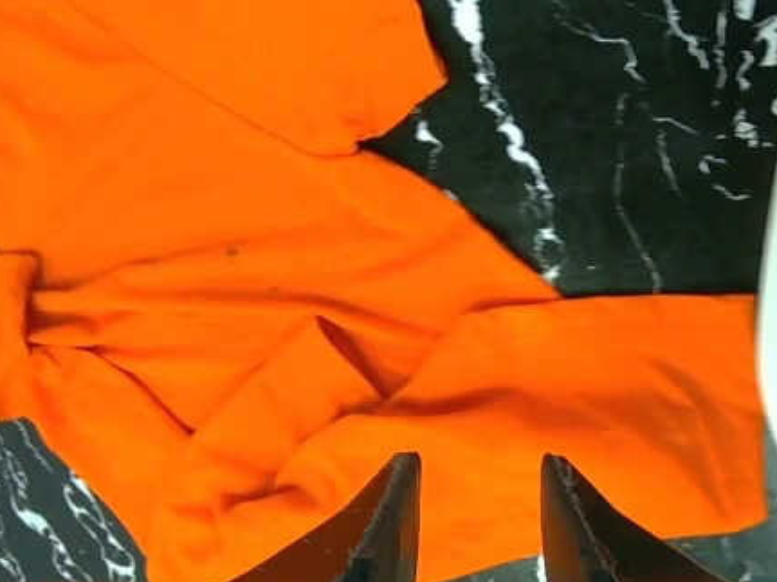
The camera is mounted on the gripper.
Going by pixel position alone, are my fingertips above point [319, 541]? Yes
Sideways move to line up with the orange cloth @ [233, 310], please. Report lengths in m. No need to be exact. Left by 0.13 metres
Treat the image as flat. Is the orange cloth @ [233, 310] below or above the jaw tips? Above
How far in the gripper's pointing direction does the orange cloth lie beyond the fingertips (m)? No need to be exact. 0.18 metres
